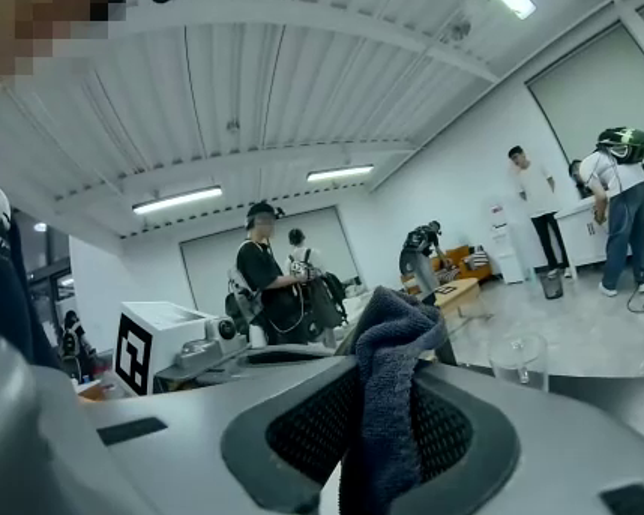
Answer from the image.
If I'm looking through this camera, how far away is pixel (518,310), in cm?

174.7 centimeters

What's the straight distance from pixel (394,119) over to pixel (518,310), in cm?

304.6 centimeters

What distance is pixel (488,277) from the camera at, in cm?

299.9 centimeters

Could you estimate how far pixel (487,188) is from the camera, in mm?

2708 millimeters

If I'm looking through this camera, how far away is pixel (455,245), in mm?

3522 millimeters

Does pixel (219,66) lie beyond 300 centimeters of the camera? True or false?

False

